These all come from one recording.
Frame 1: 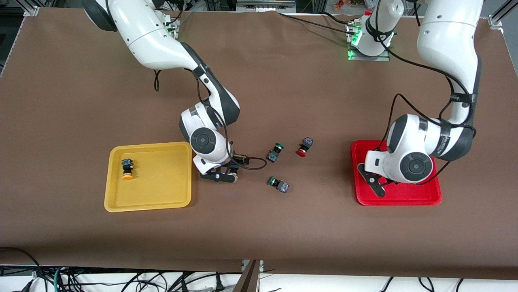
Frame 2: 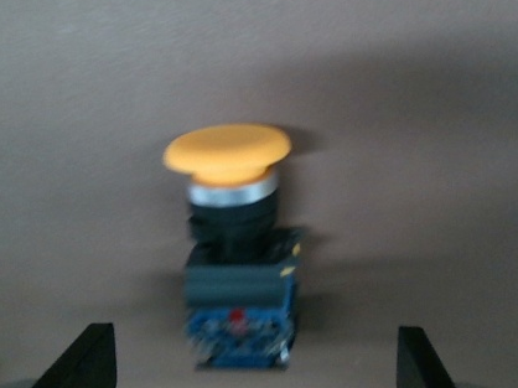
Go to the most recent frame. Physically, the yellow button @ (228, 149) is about 41 mm in length.
